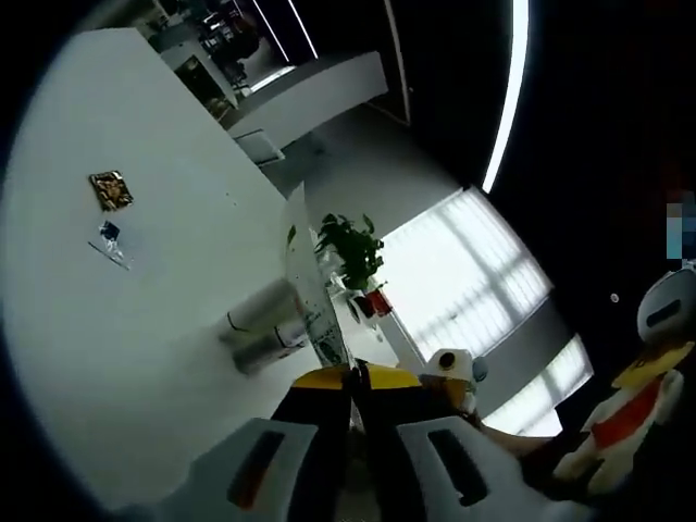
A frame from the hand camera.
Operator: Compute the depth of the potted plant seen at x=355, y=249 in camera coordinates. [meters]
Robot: Estimated at 1.026 m.
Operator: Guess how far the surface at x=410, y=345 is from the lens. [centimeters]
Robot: 225.6 cm or so.
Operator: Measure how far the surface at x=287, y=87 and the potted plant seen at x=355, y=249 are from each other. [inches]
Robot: I get 93.4 in.
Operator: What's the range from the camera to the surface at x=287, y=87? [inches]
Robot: The surface at x=287, y=87 sits about 81.2 in away.
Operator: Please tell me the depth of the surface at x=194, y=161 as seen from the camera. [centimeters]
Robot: 41.8 cm, roughly.
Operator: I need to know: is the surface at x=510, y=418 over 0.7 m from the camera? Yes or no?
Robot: Yes.
